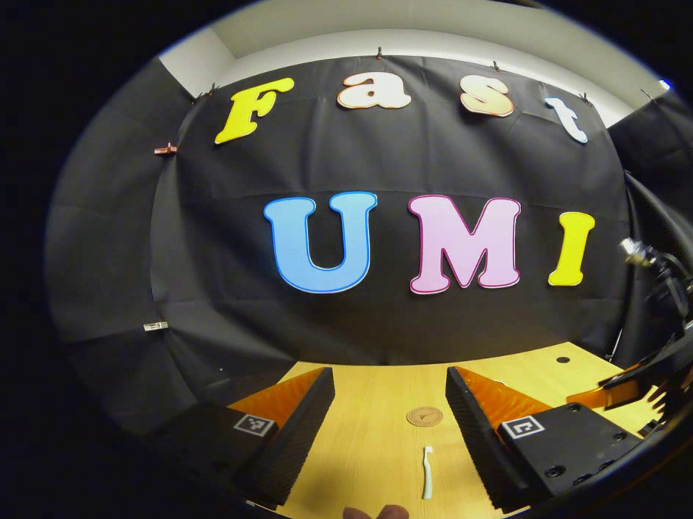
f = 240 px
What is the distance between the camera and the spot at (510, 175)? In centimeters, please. 55.9 cm.
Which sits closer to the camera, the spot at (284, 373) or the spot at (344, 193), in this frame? The spot at (344, 193).
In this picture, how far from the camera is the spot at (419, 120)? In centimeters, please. 60.1 cm.
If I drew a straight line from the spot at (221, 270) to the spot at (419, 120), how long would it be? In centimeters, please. 84.8 cm.
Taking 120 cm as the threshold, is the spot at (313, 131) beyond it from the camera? No.
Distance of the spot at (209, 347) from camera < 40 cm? No.
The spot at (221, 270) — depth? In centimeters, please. 72.9 cm.
